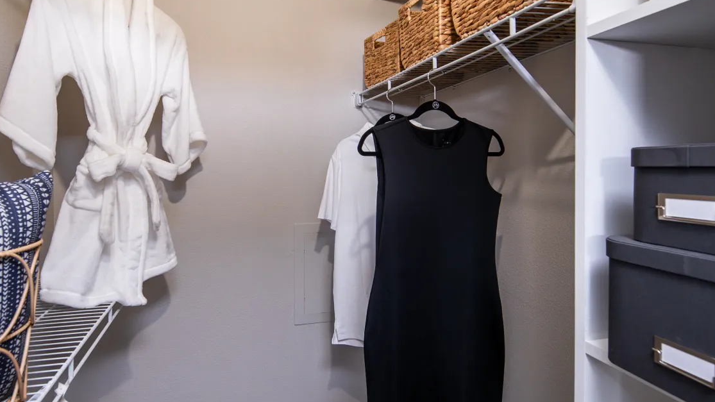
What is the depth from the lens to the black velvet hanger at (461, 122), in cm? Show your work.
Edge pixels: (415, 109), (504, 149)
Actual size across the line of sight ≈ 30.9 cm
Size in pixels = sqrt((504 - 415)^2 + (149 - 109)^2) = 98 px
Focal length ≈ 390 px
Distance = focal length * actual size / size in pixels = 390 * 30.9 / 98 = 123.0 cm
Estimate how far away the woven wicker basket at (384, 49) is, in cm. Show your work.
Edge pixels: (397, 20), (364, 87)
Actual size across the line of sight ≈ 29.6 cm
Size in pixels = sqrt((397 - 364)^2 + (87 - 20)^2) = 75 px
Distance = focal length * actual size / size in pixels = 390 * 29.6 / 75 = 153.9 cm
